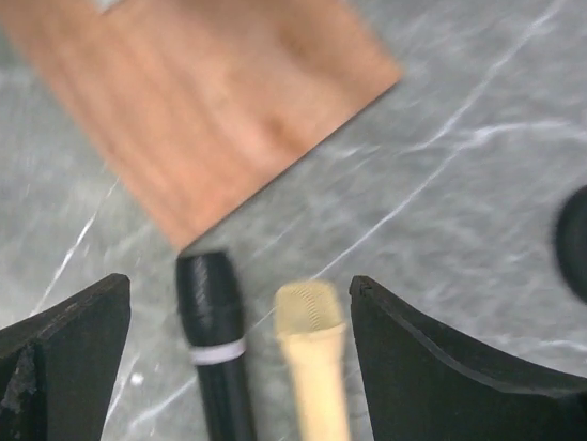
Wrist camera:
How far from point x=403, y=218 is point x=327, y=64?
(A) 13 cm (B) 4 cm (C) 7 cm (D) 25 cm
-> A
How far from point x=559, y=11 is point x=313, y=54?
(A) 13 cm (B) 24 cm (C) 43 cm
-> B
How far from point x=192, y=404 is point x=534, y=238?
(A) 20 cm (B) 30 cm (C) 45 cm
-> B
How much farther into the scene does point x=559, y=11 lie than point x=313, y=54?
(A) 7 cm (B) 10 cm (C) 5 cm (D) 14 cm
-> A
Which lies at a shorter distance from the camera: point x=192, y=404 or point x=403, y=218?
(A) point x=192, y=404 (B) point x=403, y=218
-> A
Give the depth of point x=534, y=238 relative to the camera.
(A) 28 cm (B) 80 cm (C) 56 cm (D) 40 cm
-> D
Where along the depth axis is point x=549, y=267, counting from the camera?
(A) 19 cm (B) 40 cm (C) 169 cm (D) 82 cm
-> B
